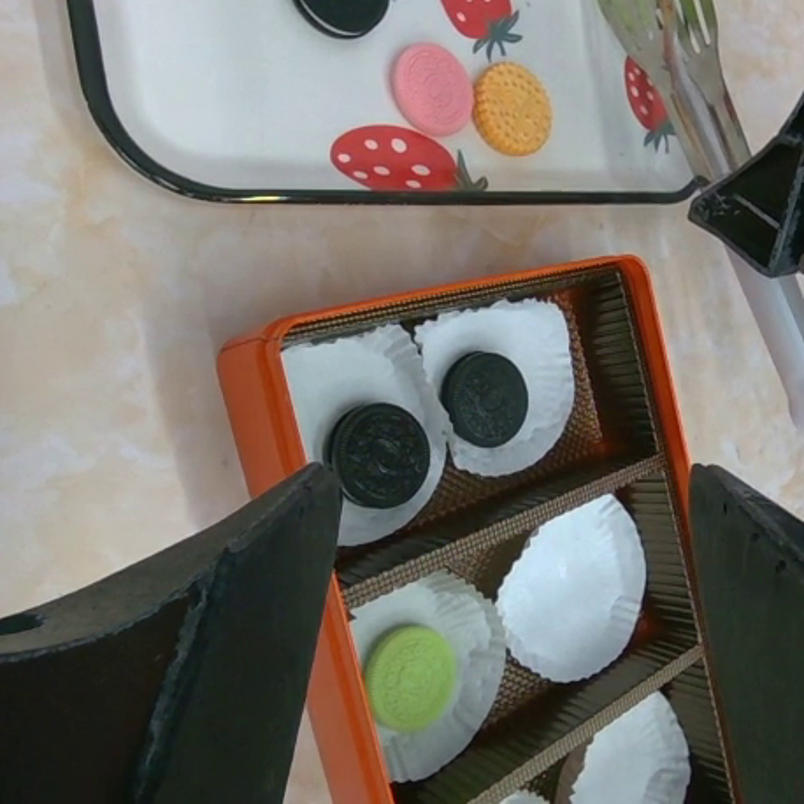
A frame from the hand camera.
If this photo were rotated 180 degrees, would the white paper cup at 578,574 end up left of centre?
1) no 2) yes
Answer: 2
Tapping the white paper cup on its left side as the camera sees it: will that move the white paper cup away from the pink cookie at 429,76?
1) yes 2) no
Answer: 1
